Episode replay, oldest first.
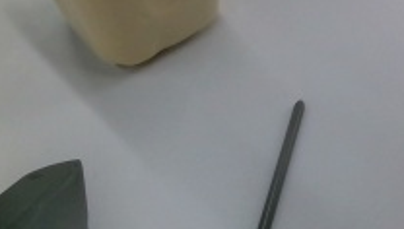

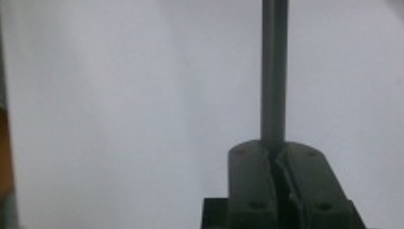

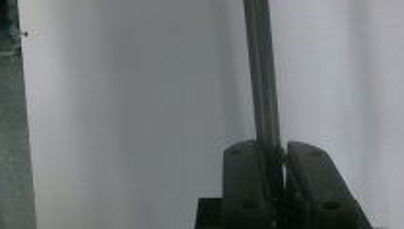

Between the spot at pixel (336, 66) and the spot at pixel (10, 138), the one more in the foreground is the spot at pixel (336, 66).
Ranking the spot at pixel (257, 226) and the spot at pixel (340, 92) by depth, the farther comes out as the spot at pixel (340, 92).
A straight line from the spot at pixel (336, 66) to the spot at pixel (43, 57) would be 4 in long.
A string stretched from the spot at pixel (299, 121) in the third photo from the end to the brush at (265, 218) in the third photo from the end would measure 2 in.
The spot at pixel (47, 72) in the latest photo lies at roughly 7 in from the camera.
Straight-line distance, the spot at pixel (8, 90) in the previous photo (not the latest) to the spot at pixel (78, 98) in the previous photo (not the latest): 2 in.
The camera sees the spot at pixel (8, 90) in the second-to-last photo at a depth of 11 in.
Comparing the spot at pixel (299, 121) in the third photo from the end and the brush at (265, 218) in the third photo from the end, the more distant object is the spot at pixel (299, 121) in the third photo from the end.
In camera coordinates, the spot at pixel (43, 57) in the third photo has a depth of 7 in.
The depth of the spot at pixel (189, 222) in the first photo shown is 8 in.
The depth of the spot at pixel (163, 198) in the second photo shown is 9 in.
